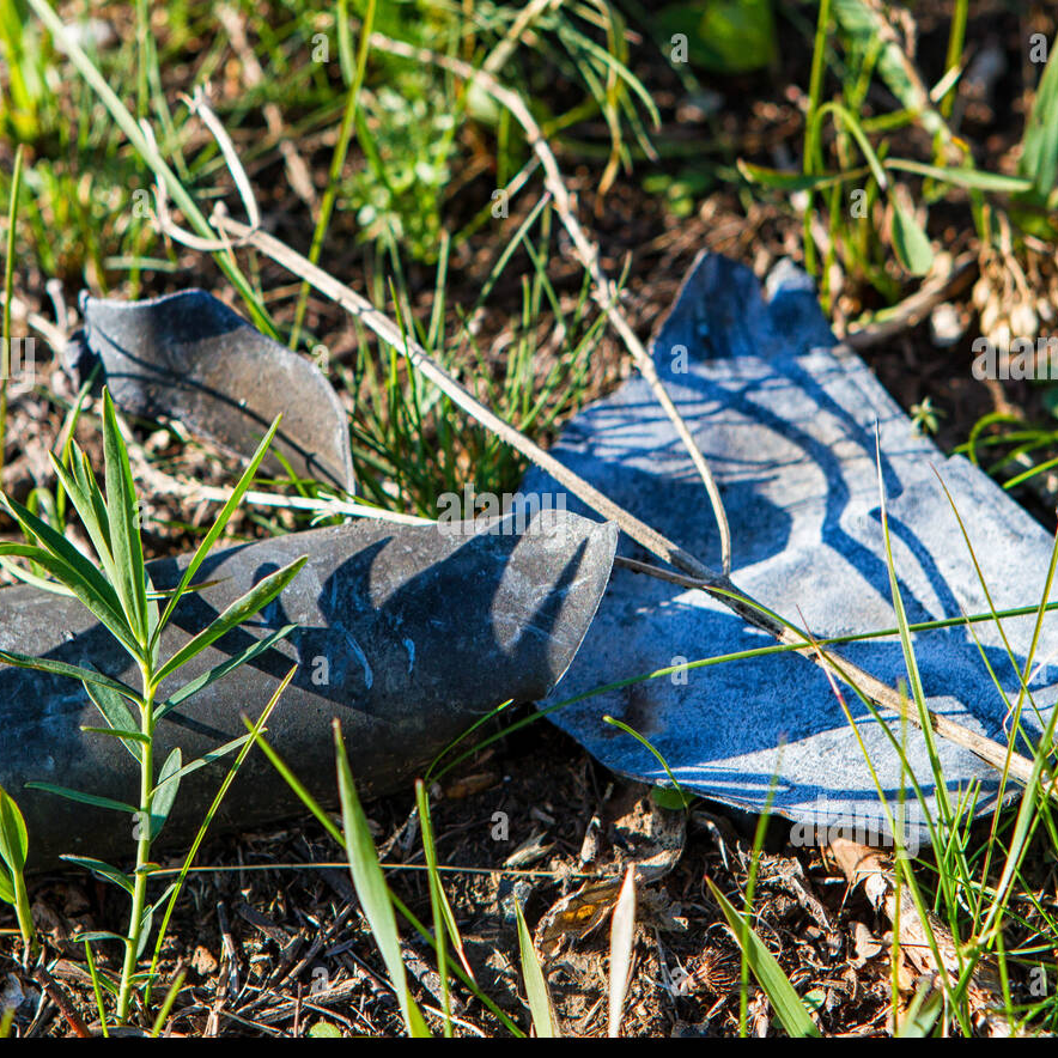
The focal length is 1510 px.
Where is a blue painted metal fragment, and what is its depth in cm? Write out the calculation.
Location: (813, 576)
Opposite edges: (655, 347), (990, 810)
Apparent size = sqrt((990 - 655)^2 + (810 - 347)^2) = 571 px
Real size: about 9.5 cm
Depth = focal length * real size / apparent size = 1510 * 9.5 / 571 = 25.1 cm
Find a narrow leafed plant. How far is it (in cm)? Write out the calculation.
Location: (143, 640)
Opposite edges: (105, 393), (123, 1019)
Apparent size = sqrt((123 - 105)^2 + (1019 - 393)^2) = 626 px
Real size: about 8.4 cm
Depth = focal length * real size / apparent size = 1510 * 8.4 / 626 = 20.3 cm
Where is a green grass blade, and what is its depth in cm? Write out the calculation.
Location: (375, 889)
Opposite edges: (334, 724), (414, 1035)
Apparent size = sqrt((414 - 334)^2 + (1035 - 724)^2) = 321 px
Real size: about 3.8 cm
Depth = focal length * real size / apparent size = 1510 * 3.8 / 321 = 17.9 cm
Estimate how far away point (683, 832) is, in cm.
23.3
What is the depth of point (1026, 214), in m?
0.283
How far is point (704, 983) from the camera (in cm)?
22.2
